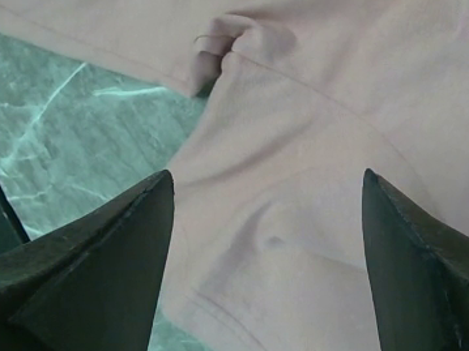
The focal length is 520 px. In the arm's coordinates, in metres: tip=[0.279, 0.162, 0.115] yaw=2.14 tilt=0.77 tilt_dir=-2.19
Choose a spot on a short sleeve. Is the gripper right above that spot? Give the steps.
Short sleeve: at (273, 307)
Going straight down, the gripper lands at: (346, 126)
Gap right in the picture ~ -0.038 m
Gap up in the picture ~ -0.102 m
Picture right, in the arm's axes = (cos(yaw), sin(yaw)) = (cos(2.14), sin(2.14)) = (-0.539, 0.842)
Picture up, in the arm's axes = (-sin(yaw), cos(yaw)) = (-0.842, -0.539)
Move = gap right * picture right + gap up * picture up = -0.038 * (-0.539, 0.842) + (-0.102) * (-0.842, -0.539) = (0.106, 0.023) m
Target = tip + move = (0.279, 0.162) + (0.106, 0.023) = (0.385, 0.185) m
Distance to move = sqrt(0.106**2 + 0.023**2) = 0.108 m
Lined up (within 0.02 m)? 0.108 >= 0.02, so no
